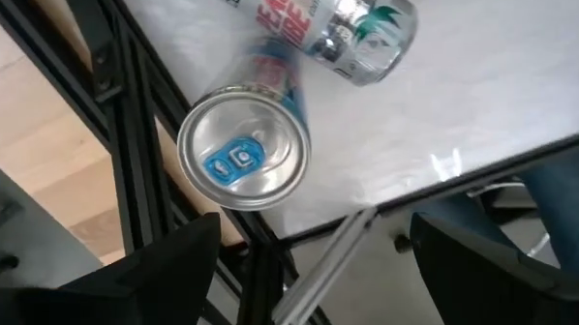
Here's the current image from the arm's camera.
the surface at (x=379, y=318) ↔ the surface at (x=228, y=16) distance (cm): 173.9
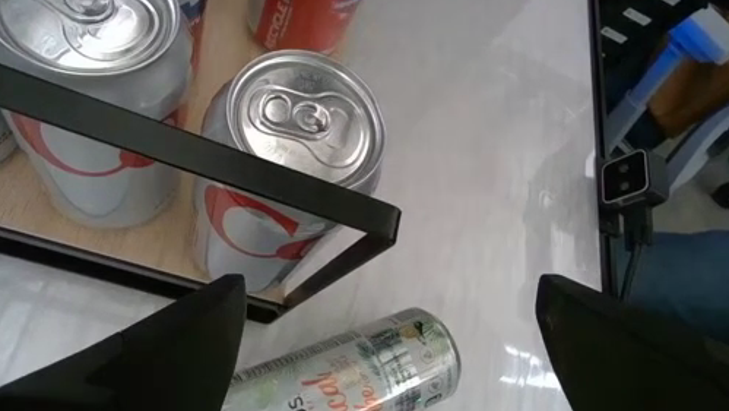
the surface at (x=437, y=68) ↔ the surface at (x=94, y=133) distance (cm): 35.9
